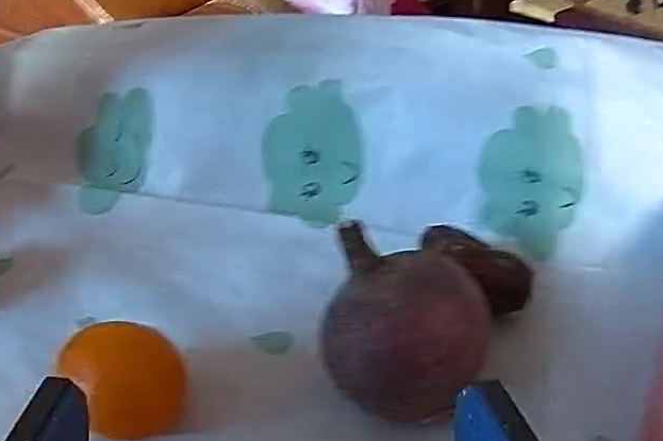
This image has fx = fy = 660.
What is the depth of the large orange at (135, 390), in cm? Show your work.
True size ≈ 3.8 cm
Edges: (92, 324), (163, 433)
Size in pixels = √((163 − 92)² + (433 − 324)²) = 130 px
Depth = focal length × true size ÷ size in pixels = 660 × 3.8 ÷ 130 = 19.3 cm
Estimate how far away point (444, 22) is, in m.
0.279
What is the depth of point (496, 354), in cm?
20.2
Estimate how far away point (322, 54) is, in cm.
27.8
